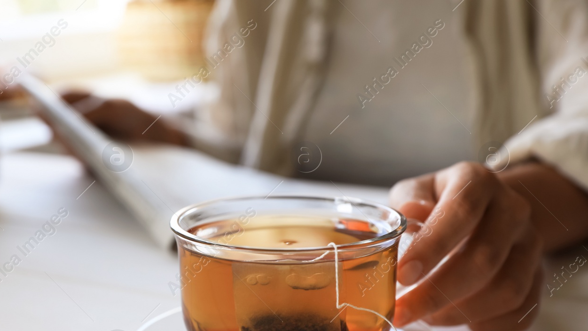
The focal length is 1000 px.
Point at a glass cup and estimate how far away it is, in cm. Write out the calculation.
Location: (288, 286)
Edges: (180, 284), (394, 286)
Span in the image = √((394 − 180)² + (286 − 284)²) = 214 px
Actual span ≈ 9.3 cm
Distance = focal length × actual span / span in the image = 1000 × 9.3 / 214 = 43.5 cm
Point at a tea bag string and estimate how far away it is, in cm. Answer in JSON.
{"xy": [356, 307], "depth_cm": 43.3}
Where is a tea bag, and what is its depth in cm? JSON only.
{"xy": [289, 321], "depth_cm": 42.7}
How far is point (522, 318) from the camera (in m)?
0.529
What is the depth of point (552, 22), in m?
0.845
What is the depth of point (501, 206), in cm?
53.1
